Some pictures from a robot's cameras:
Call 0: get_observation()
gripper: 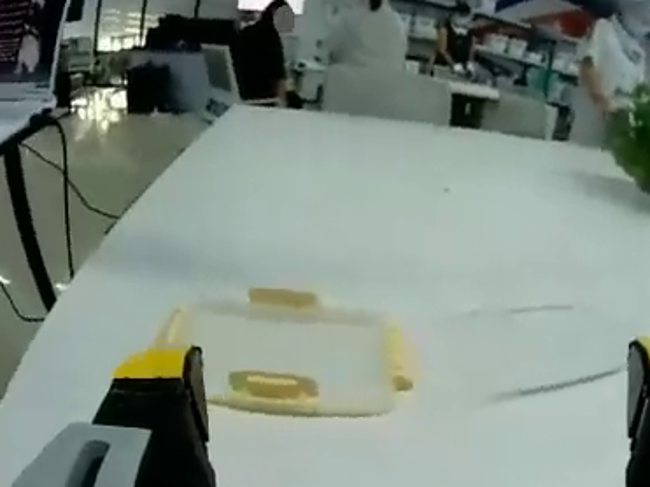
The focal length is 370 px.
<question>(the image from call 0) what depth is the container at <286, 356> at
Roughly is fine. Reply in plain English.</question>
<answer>It's roughly 300 mm from the lens.</answer>
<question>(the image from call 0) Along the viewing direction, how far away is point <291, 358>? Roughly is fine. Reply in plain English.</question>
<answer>Its depth is about 299 mm.</answer>
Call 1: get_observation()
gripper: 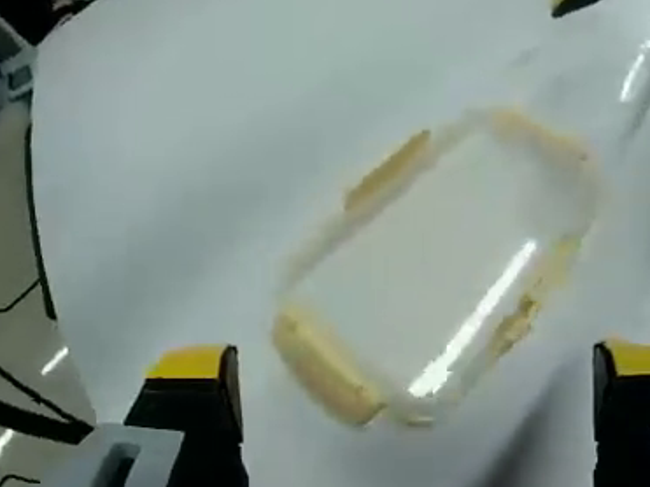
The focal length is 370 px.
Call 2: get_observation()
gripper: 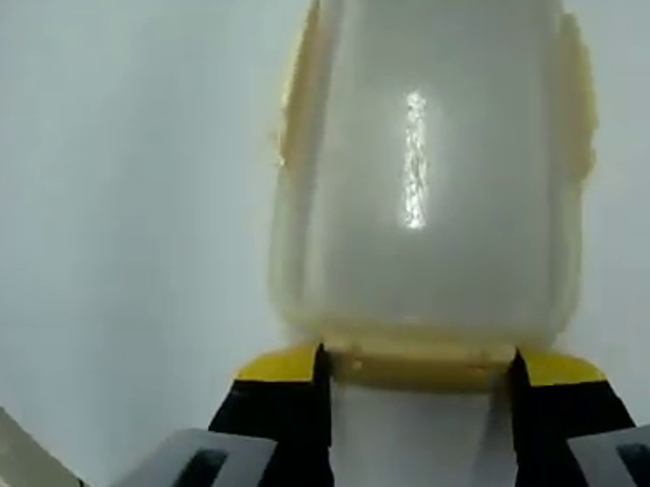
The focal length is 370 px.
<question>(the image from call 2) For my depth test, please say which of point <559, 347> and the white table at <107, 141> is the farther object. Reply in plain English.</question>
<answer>The white table at <107, 141> is further.</answer>
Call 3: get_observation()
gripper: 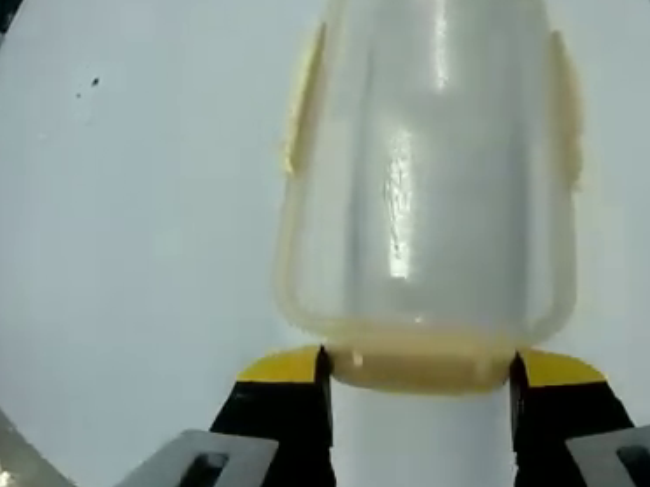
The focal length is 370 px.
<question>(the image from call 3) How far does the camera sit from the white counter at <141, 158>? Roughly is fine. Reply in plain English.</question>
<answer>Maybe 309 mm.</answer>
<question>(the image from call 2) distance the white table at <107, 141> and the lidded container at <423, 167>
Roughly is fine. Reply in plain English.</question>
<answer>I'd say 168 mm.</answer>
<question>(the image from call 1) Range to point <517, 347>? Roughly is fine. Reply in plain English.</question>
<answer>About 158 mm.</answer>
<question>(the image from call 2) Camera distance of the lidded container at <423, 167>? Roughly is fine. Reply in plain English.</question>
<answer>The camera is 131 mm from the lidded container at <423, 167>.</answer>
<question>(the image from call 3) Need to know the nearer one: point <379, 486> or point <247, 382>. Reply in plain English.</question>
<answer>That's point <247, 382>.</answer>
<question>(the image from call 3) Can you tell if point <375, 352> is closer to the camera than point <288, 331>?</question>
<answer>Yep.</answer>
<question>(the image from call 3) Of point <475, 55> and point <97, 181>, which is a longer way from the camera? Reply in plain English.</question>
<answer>Point <97, 181>, it's more distant.</answer>
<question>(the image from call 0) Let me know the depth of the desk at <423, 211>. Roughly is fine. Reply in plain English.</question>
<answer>Around 566 mm.</answer>
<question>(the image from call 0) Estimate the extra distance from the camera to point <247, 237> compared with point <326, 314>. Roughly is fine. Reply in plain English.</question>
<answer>Point <247, 237> sits 110 mm further back.</answer>
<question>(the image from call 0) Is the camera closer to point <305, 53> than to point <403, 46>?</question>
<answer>Nope.</answer>
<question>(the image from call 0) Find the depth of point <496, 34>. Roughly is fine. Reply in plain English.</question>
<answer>I'd say 3832 mm.</answer>
